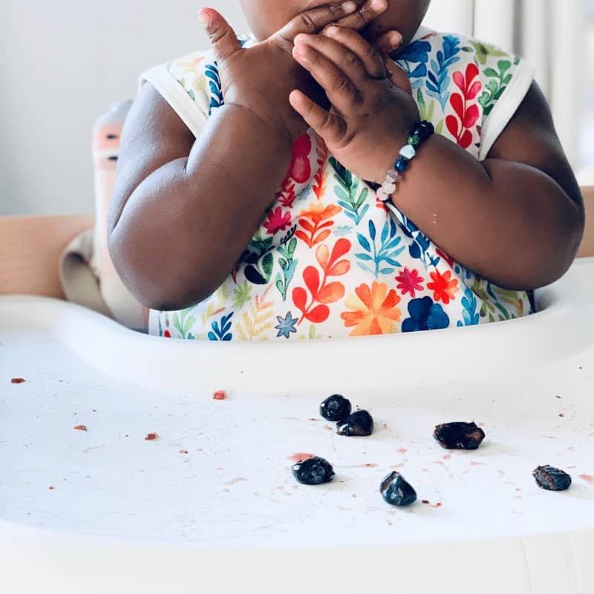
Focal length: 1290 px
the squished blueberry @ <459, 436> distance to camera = 0.501 m
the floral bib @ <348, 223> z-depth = 0.652 m
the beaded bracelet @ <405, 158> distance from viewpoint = 0.605 m
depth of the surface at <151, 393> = 0.572 m
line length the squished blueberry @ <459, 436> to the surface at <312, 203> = 0.195 m
